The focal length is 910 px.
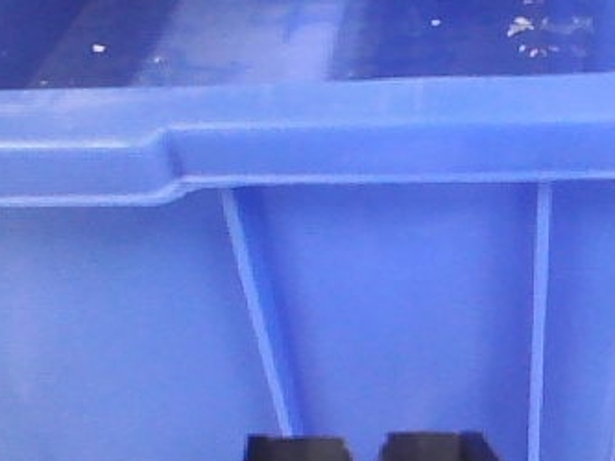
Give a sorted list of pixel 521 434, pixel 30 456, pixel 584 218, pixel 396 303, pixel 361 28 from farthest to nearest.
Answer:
pixel 361 28 > pixel 30 456 > pixel 521 434 > pixel 396 303 > pixel 584 218

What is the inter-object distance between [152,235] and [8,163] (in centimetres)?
3.6

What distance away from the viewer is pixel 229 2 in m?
0.642

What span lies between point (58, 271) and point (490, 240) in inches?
4.04

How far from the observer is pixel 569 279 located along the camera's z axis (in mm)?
206

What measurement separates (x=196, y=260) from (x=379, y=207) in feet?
0.151

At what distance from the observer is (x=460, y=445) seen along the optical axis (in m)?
0.104

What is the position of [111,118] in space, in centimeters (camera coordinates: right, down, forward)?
(-3.9, -2.2, 18.7)

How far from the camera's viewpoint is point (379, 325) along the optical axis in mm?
223

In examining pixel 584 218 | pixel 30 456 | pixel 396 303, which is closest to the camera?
pixel 584 218

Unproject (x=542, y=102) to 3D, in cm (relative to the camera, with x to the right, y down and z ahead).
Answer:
(4.5, -2.5, 17.3)

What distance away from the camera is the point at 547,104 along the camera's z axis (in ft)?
0.564

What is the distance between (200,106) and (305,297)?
5.7cm

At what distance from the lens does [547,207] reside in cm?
18.7

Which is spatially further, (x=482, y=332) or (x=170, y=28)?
(x=170, y=28)

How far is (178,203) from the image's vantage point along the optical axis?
201 mm

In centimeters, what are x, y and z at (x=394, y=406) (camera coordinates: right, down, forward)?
(2.3, 4.7, 24.2)

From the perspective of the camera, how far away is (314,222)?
20.2cm

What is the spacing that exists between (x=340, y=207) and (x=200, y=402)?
8.0 centimetres

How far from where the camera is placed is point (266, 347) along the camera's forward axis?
221mm

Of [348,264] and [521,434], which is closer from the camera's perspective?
[348,264]

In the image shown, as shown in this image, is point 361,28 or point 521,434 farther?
point 361,28

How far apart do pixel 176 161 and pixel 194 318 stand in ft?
0.185
